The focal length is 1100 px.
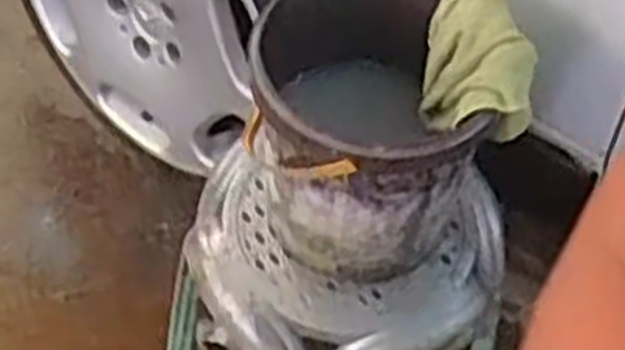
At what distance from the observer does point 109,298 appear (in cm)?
150.3

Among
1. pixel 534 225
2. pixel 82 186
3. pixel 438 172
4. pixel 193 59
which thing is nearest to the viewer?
pixel 438 172

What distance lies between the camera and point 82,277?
4.987 ft

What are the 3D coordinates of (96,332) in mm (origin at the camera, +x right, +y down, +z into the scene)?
(-289, 211, 1481)

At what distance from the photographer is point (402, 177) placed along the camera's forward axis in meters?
0.940

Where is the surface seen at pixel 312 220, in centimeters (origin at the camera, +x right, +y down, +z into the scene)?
(0.0, 4.2, 101.6)

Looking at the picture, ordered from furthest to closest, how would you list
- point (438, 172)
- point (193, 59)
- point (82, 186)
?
point (82, 186)
point (193, 59)
point (438, 172)

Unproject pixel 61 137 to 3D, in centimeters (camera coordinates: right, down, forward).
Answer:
(-37.3, -5.7, 163.8)

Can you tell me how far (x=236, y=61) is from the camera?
133.7 cm

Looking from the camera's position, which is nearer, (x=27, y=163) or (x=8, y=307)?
(x=8, y=307)

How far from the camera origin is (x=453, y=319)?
108.2 centimetres

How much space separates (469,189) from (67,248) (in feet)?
2.191

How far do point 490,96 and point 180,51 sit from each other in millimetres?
632

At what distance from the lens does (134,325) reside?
1.485 m

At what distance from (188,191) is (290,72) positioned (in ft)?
1.938

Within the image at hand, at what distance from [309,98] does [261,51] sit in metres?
0.083

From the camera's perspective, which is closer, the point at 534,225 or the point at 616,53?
the point at 616,53

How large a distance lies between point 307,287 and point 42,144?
2.335 ft

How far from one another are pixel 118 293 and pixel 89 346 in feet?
0.267

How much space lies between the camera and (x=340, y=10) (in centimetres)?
101.4

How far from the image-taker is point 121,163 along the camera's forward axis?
1.611 meters

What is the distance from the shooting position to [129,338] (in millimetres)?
1476

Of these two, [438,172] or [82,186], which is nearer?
[438,172]
